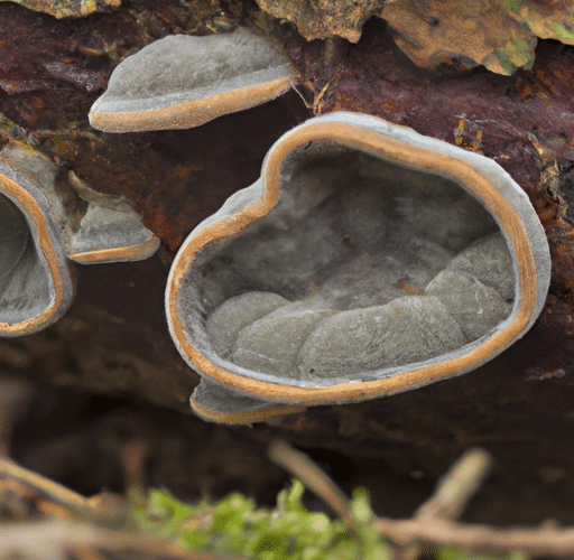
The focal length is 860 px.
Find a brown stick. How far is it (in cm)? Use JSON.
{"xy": [312, 478], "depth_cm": 9.9}
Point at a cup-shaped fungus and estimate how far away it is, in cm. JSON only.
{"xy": [354, 270], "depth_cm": 14.0}
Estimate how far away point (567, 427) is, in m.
0.163
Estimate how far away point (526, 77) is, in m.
0.133
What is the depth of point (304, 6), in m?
0.129
